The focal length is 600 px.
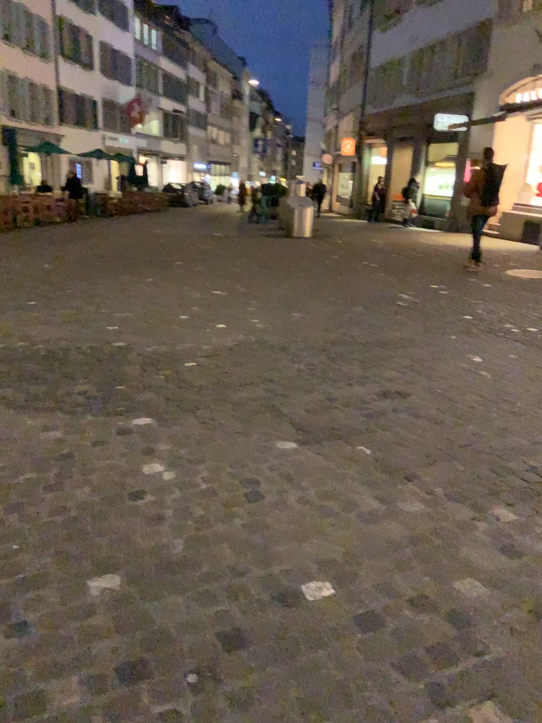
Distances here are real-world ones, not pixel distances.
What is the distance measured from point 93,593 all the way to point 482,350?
3544 mm

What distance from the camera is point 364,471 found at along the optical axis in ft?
8.82

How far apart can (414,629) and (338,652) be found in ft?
0.81

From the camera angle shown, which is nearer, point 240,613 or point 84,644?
point 84,644

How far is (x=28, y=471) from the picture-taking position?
8.79ft

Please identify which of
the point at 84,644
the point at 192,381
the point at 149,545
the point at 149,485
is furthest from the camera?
the point at 192,381

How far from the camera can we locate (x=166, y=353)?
4.40 meters

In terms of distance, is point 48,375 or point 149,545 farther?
point 48,375

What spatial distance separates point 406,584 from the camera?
6.39 feet

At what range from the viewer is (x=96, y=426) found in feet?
10.3

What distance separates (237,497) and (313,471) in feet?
1.31

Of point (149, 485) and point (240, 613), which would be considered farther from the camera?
point (149, 485)

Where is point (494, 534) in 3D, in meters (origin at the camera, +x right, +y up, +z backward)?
(0.84, -0.67, -2.24)

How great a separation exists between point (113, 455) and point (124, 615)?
1108 mm

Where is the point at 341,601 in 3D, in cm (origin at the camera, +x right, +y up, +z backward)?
(22, -77, -187)

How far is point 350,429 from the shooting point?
10.2 feet

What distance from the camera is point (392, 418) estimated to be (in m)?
3.27

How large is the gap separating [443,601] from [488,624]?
0.47 feet

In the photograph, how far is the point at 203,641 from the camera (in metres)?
1.71

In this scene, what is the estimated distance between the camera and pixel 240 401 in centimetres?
350

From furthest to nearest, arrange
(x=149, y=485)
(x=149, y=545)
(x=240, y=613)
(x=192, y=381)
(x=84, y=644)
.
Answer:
(x=192, y=381)
(x=149, y=485)
(x=149, y=545)
(x=240, y=613)
(x=84, y=644)

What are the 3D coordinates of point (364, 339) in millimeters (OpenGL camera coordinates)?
(756, 117, -4809)

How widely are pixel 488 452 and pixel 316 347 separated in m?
1.88
